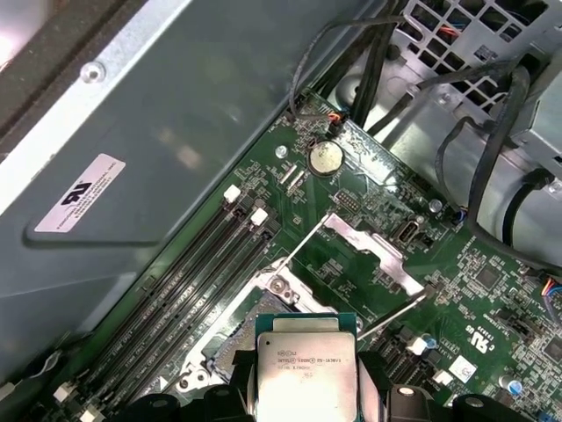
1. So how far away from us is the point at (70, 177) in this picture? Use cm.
9.5 cm.
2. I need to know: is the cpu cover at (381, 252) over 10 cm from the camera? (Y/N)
Y.
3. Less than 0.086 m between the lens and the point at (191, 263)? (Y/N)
N.
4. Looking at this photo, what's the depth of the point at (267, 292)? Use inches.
8.2 in.
